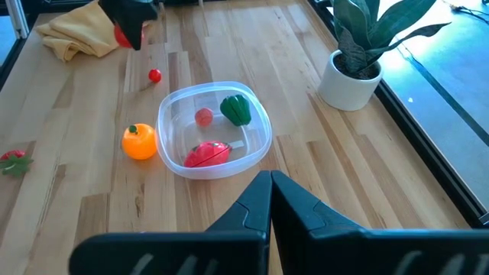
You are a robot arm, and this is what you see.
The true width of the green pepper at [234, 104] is 2.3 inches.
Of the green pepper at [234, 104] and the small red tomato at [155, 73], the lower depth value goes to the green pepper.
